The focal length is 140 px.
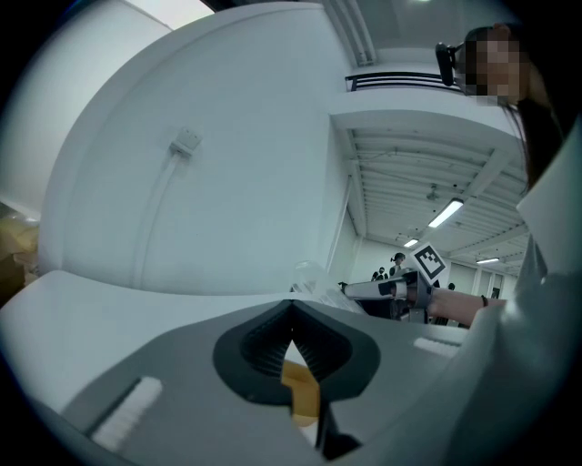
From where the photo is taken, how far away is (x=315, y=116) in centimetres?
95.3

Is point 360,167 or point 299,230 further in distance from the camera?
point 360,167

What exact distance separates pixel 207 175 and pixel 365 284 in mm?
593

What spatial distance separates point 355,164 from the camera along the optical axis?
6.003 ft

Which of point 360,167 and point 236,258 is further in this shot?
point 360,167

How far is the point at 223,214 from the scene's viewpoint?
0.548 meters

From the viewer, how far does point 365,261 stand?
4916mm

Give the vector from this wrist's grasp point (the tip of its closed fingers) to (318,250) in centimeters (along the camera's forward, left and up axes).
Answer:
(146.4, -31.6, -16.7)

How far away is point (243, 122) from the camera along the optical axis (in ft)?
1.657

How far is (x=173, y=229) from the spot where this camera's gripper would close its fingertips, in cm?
50.8

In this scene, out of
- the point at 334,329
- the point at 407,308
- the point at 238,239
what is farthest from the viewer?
the point at 238,239

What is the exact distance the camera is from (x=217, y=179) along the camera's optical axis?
0.495 meters

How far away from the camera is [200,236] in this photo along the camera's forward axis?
481mm

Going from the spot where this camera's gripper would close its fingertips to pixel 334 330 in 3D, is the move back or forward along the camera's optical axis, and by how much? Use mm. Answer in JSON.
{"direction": "back", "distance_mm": 48}

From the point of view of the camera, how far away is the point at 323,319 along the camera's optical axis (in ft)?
0.245

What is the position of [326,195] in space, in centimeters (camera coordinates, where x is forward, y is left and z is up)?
(144.7, -39.3, 40.2)

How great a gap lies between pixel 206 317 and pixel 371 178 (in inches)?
113.24

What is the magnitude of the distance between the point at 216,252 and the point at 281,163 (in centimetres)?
60.9

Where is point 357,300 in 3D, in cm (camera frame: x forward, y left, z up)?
(20.6, -11.4, -11.8)

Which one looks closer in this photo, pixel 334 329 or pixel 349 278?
pixel 334 329

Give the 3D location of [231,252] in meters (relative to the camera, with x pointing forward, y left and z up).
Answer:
(0.616, 0.282, -0.098)

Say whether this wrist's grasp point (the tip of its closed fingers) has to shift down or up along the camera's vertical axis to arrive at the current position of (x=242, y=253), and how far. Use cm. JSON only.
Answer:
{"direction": "down", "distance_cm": 5.7}

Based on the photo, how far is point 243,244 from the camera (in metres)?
0.667

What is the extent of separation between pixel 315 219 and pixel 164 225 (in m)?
1.159

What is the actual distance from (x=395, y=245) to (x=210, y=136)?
235.92 inches

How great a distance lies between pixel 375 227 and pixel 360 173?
270.3 centimetres

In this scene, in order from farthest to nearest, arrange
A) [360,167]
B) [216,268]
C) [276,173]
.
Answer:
1. [360,167]
2. [276,173]
3. [216,268]
